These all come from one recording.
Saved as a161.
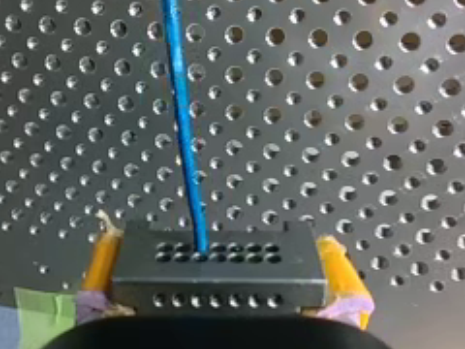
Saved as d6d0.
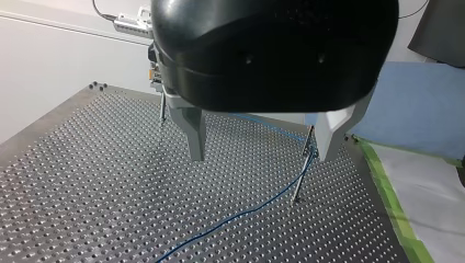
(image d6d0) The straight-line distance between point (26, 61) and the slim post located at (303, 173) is 139.9 cm.
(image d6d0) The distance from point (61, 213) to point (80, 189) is 6.2 cm.
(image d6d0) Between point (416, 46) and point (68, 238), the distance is 153.4 cm.
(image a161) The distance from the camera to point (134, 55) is 29.6 cm.
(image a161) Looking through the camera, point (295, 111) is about 29.0 cm away.
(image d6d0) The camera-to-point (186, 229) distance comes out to 54.5 cm.
